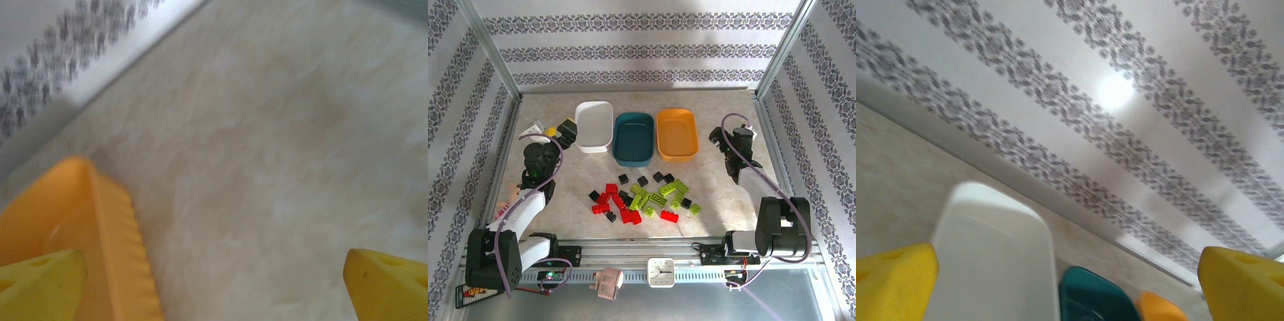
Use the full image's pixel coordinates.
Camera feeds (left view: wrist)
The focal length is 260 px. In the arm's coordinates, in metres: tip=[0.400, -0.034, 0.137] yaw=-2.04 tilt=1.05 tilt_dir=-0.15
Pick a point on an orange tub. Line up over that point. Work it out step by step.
Orange tub: at (60, 214)
Where the gripper would land: (296, 287)
Error right in the picture ≈ -0.262 m
Error up in the picture ≈ 0.087 m
Picture right, in the arm's axes = (cos(yaw), sin(yaw)) = (cos(-2.04), sin(-2.04)) = (-0.452, -0.892)
Picture up, in the arm's axes = (-sin(yaw), cos(yaw)) = (0.892, -0.452)
Move = error right * picture right + error up * picture up = -0.262 * (-0.452, -0.892) + 0.087 * (0.892, -0.452) = (0.196, 0.194) m
Target = tip + move = (0.400, -0.034) + (0.196, 0.194) = (0.596, 0.160) m
Length of the move = sqrt(0.196^2 + 0.194^2) = 0.276 m
Lined up before moving (within 0.02 m)? 0.276 >= 0.02, so no
